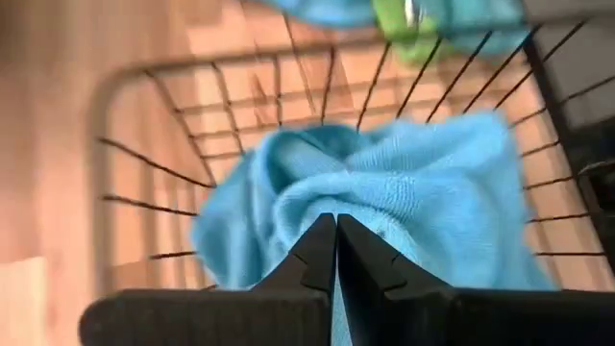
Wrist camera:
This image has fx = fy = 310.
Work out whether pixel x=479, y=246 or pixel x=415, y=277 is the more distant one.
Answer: That would be pixel x=479, y=246.
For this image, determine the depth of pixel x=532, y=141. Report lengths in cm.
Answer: Somewhere near 28.8 centimeters.
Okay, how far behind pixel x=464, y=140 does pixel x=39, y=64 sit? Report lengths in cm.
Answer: Pixel x=39, y=64 sits 7.5 centimeters further back.
